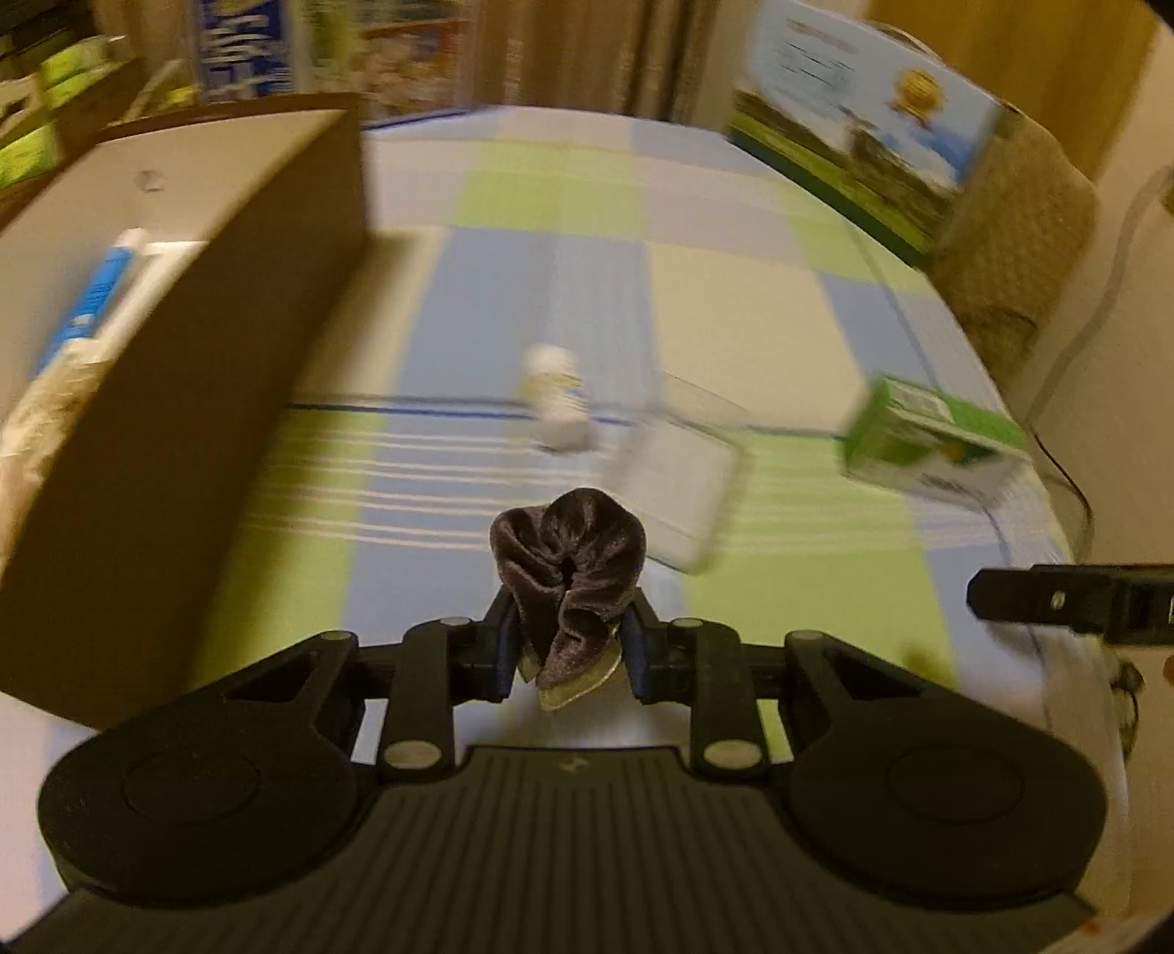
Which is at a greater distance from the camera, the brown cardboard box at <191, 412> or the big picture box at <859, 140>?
big picture box
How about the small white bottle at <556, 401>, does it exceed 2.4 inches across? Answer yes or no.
no
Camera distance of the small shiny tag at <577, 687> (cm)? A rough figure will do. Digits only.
13
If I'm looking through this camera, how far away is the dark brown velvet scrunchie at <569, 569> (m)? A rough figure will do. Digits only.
0.13
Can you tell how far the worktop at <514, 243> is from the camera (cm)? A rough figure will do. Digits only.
36
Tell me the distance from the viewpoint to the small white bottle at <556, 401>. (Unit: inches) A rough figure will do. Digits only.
10
